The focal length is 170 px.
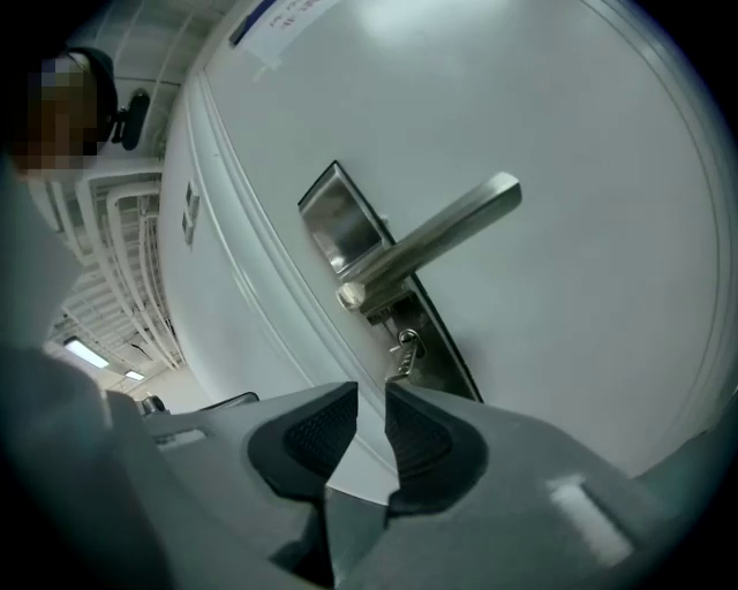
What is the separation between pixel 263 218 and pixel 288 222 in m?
0.055

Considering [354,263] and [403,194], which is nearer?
[403,194]

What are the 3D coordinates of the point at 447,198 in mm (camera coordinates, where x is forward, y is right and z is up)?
(124, 63, 78)

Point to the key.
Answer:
(404, 352)

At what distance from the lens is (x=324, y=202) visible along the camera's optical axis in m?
0.163

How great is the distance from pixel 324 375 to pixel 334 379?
1.8 centimetres

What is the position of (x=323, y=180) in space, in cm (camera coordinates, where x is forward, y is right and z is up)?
(15.8, -4.8, 11.9)

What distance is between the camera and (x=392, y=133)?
0.396ft

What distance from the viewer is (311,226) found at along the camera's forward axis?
180mm

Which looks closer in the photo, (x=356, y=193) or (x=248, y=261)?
(x=356, y=193)

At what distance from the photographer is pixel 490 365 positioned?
0.153 metres

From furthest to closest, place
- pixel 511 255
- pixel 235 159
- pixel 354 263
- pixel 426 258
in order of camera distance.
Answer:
pixel 235 159
pixel 354 263
pixel 511 255
pixel 426 258

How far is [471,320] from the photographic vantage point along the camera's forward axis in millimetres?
149

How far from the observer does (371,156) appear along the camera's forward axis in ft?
0.444

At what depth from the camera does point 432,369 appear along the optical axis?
172 millimetres

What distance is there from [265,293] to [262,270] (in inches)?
1.39

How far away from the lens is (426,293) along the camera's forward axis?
157 millimetres

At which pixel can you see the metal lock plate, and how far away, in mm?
(336,219), 164 mm

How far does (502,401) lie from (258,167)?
446 mm
